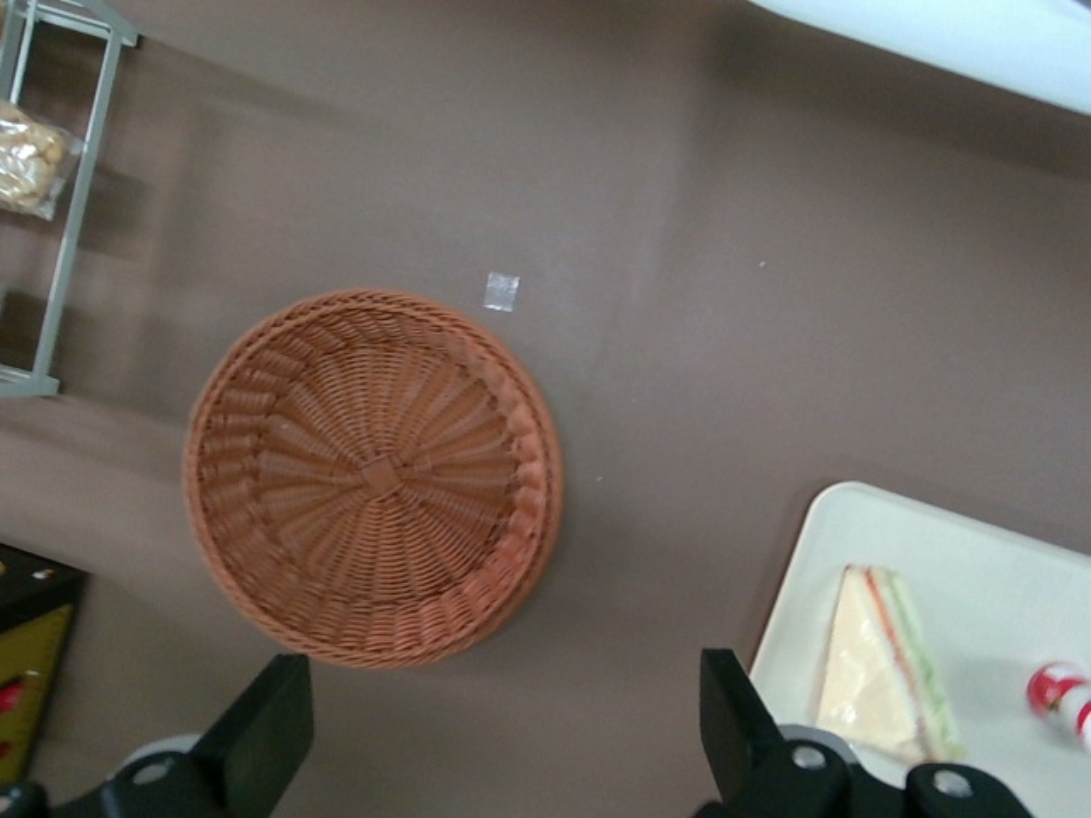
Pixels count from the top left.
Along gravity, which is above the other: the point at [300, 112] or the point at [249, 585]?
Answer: The point at [249, 585] is higher.
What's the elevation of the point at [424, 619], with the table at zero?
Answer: Its height is 1.3 inches.
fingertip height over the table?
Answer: I'd estimate 15.6 inches.
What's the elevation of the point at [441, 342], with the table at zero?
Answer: Its height is 1.2 inches.
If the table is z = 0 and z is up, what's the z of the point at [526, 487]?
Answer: It's 1.1 inches up.
